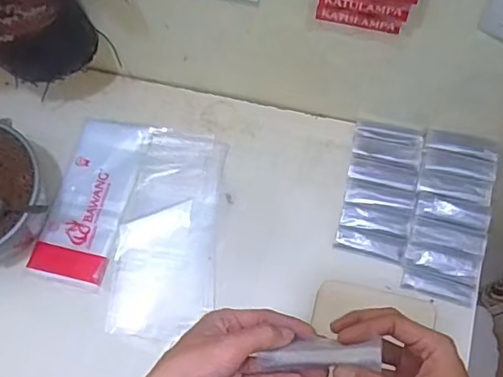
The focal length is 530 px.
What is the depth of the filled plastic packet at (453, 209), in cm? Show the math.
Edges: (416, 202), (490, 220)
Physical size ≈ 10.5 cm
Size in pixels = √((490 - 416)² + (220 - 202)²) = 76 px
Distance from the camera = focal length · physical size / size in pixels = 530 · 10.5 / 76 = 73.2 cm
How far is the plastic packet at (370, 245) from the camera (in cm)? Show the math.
Edges: (335, 234), (404, 252)
Physical size ≈ 9.9 cm
Size in pixels = √((404 - 335)² + (252 - 234)²) = 71 px
Distance from the camera = focal length · physical size / size in pixels = 530 · 9.9 / 71 = 73.9 cm
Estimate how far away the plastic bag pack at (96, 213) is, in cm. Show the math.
Edges: (115, 122), (64, 278)
Physical size ≈ 24.1 cm
Size in pixels = √((115 - 64)² + (278 - 122)²) = 164 px
Distance from the camera = focal length · physical size / size in pixels = 530 · 24.1 / 164 = 77.9 cm
